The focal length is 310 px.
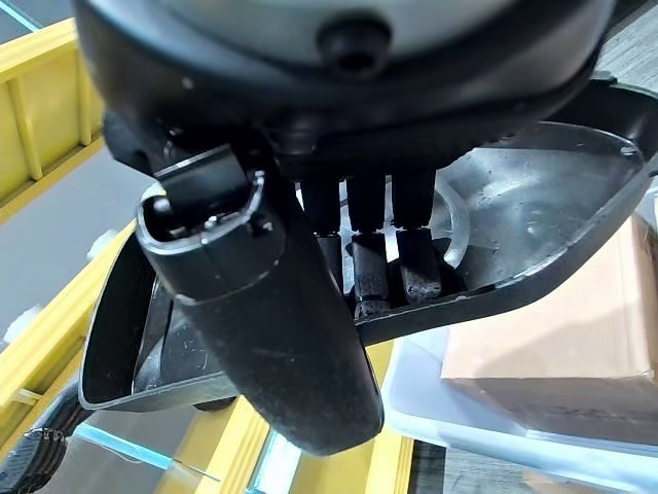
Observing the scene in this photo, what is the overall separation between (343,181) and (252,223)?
0.073 metres

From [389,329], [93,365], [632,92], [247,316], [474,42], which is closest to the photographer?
[474,42]

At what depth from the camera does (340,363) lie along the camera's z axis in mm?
85

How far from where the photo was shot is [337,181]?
0.119 meters

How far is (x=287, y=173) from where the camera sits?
2.85 inches

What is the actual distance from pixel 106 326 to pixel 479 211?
0.235 meters

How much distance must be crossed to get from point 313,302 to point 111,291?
0.661 ft

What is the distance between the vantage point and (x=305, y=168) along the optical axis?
7.8cm

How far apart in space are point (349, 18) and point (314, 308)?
0.056m

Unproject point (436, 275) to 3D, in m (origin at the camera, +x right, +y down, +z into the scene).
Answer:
(0.040, 0.008, 0.112)

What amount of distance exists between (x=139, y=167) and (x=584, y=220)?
0.162 m

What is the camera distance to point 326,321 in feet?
0.258

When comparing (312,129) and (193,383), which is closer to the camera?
(312,129)

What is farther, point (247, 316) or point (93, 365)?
point (93, 365)

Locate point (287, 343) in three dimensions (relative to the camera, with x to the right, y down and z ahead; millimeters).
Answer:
(-9, 22, 75)

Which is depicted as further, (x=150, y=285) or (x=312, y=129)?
(x=150, y=285)

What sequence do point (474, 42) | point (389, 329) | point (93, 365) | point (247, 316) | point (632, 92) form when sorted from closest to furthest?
point (474, 42) → point (247, 316) → point (389, 329) → point (632, 92) → point (93, 365)

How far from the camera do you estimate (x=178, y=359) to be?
176 mm

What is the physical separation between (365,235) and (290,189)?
0.067m

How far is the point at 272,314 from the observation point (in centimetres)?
7.1

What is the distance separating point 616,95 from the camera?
0.148 metres

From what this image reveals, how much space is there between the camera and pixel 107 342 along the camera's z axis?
0.650 ft

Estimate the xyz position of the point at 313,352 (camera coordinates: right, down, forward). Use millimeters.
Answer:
(-3, 25, 79)
